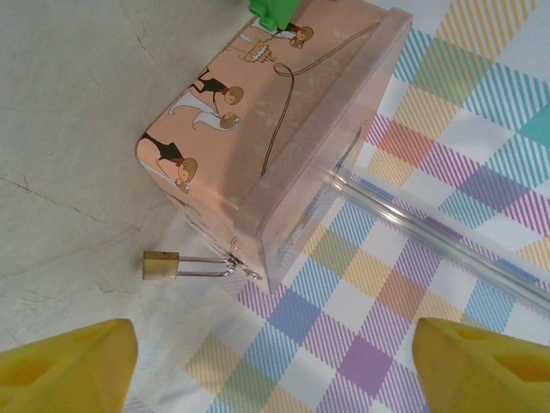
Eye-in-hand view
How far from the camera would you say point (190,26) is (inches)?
6.7 inches.
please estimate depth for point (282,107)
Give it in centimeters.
18.5 centimeters.
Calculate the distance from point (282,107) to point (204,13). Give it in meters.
0.063 meters.
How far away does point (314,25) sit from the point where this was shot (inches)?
8.2 inches.
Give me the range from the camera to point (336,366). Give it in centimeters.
69.4 centimeters.
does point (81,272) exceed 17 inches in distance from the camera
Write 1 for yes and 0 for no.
0
